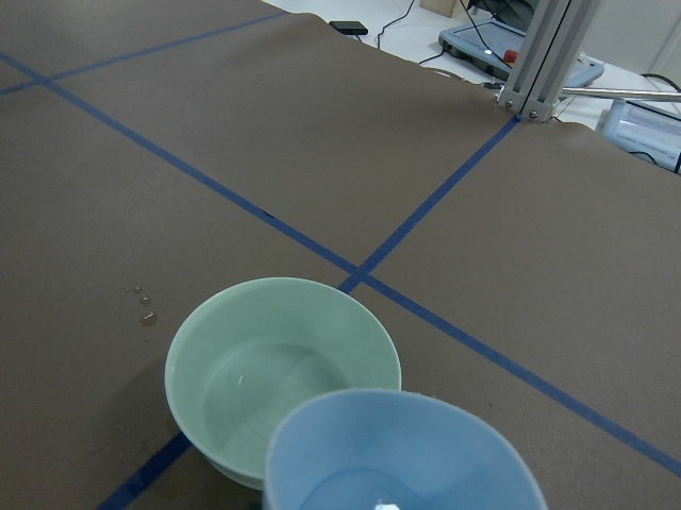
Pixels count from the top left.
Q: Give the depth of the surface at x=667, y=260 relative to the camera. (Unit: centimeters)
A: That's 44.8 centimeters.
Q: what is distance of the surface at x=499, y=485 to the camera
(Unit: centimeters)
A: Its depth is about 17.0 centimeters.
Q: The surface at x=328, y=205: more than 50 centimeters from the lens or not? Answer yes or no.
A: No.
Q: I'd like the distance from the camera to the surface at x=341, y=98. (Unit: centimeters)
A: That's 57.6 centimeters.
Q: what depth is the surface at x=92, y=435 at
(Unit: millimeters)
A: Around 255 millimeters.
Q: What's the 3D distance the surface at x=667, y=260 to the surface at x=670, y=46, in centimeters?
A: I get 210.7 centimeters.
